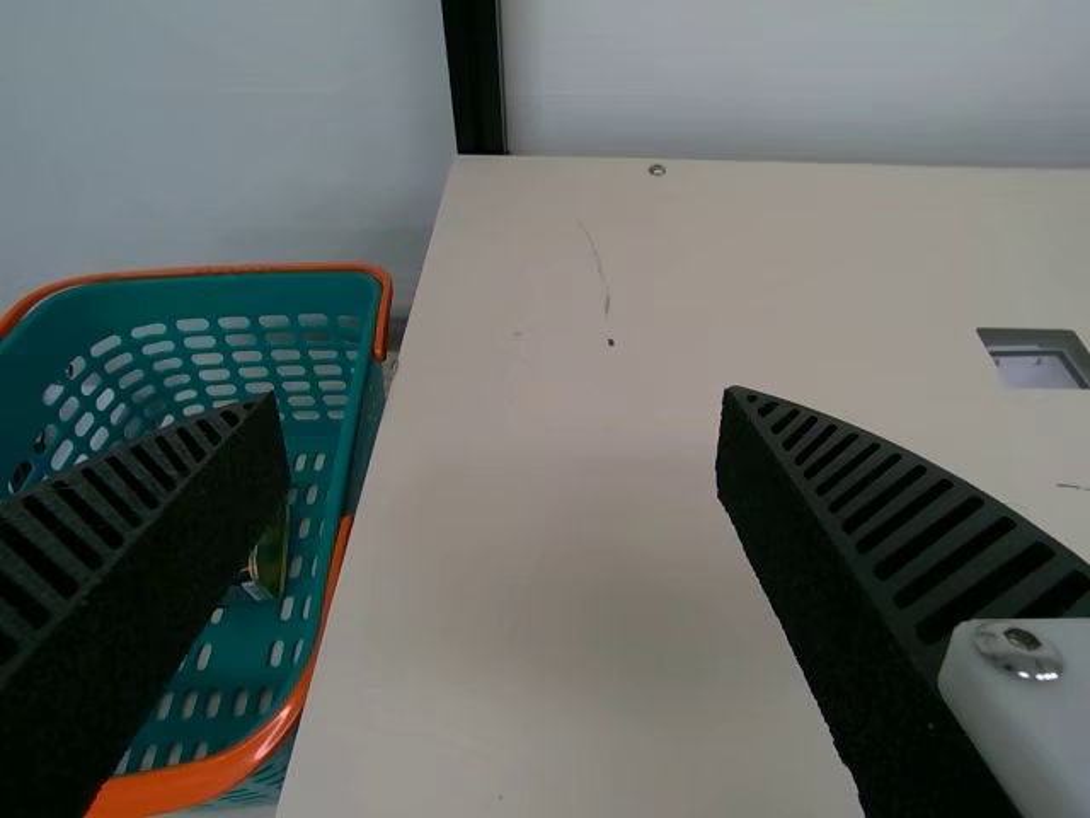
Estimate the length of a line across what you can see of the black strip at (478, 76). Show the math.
True span ≈ 4.0 cm
Edges: (450, 78), (501, 75)
Span in the image = √((501 - 450)² + (78 - 75)²) = 51 px
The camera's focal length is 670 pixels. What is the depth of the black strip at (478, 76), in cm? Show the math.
Distance = focal length · true span / span in the image = 670 · 4.0 / 51 = 52.5 cm
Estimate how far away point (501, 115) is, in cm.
54.6
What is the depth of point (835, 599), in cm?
8.5
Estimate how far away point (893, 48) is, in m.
0.529
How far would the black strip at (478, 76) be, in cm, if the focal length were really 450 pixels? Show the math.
Distance = focal length · true span / span in the image = 450 · 4.0 / 51 = 35.3 cm
